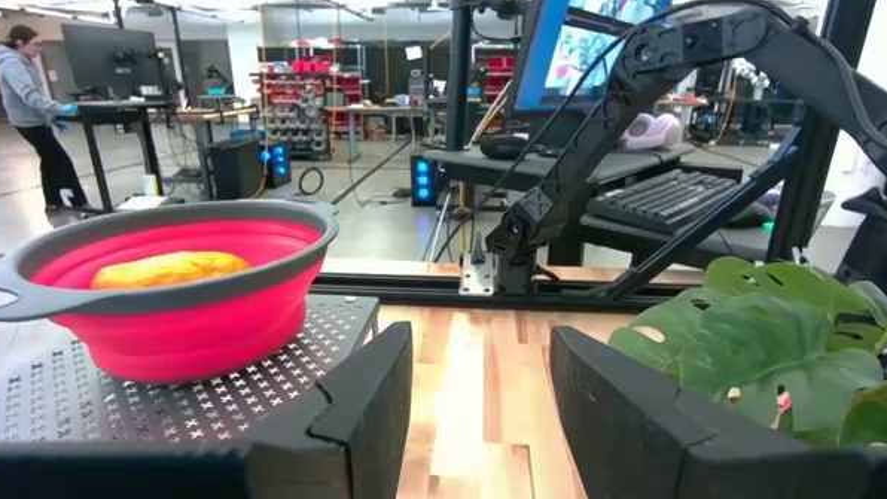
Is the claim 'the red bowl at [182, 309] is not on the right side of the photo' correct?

yes

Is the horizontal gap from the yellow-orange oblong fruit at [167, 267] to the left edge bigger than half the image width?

no

